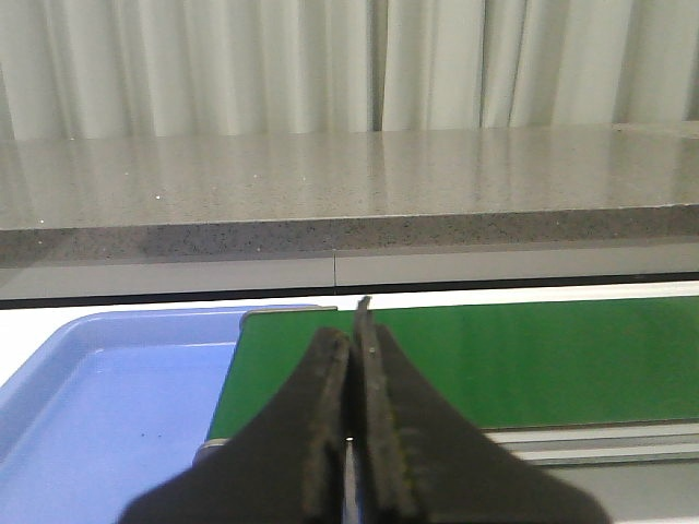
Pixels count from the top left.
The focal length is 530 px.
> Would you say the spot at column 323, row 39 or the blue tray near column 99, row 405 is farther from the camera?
the spot at column 323, row 39
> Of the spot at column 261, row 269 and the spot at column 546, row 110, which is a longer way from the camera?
the spot at column 546, row 110
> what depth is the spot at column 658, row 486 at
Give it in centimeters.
31.9cm
